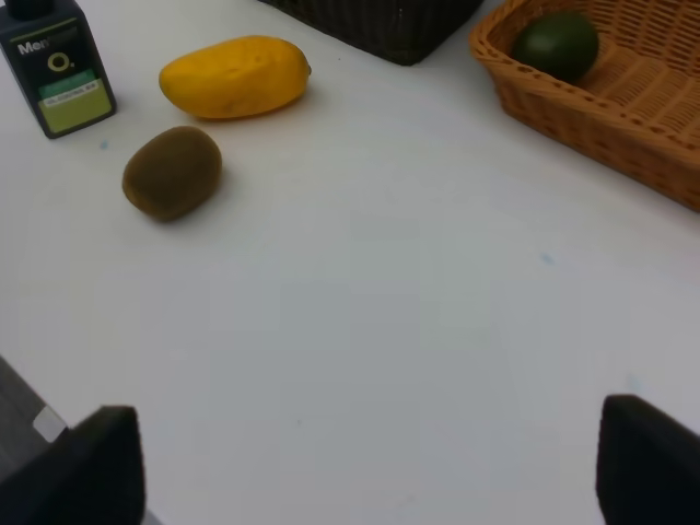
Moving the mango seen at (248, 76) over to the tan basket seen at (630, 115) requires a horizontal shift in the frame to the right.
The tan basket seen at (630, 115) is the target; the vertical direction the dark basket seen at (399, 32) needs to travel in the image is down.
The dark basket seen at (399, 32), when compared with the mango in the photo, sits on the right.
